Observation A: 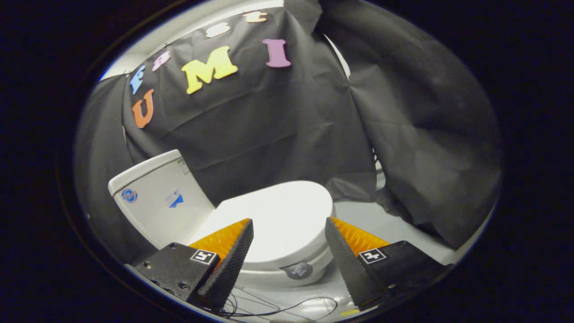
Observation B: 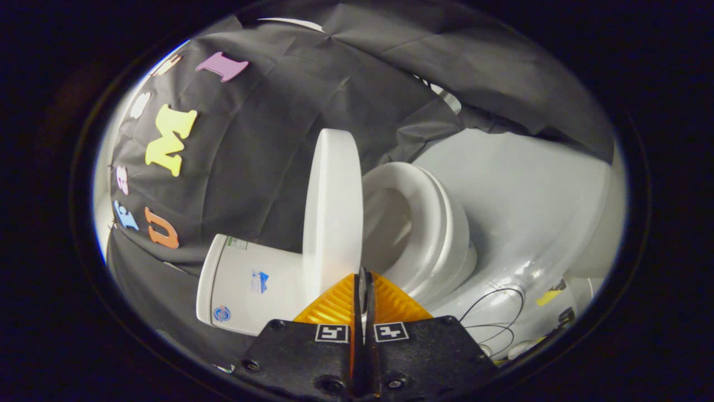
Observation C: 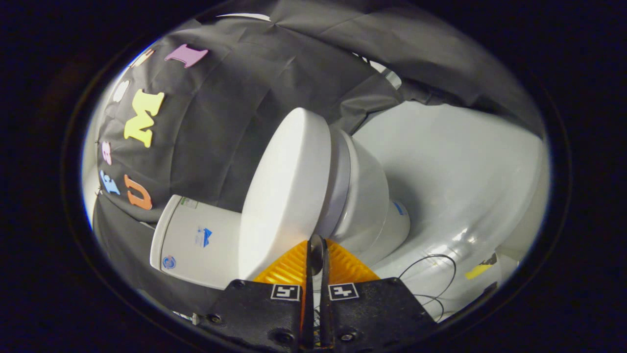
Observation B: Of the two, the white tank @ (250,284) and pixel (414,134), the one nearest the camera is the white tank @ (250,284).
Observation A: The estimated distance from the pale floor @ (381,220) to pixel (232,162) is 106.3 centimeters.
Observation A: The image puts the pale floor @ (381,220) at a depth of 63.5 centimeters.
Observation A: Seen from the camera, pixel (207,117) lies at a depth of 83.2 centimeters.
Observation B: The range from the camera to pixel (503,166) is 50.6 centimeters.
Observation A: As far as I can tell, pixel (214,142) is 91.0 centimeters from the camera.
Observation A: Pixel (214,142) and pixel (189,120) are 28.6 centimeters apart.
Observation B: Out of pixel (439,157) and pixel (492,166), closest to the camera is pixel (492,166).
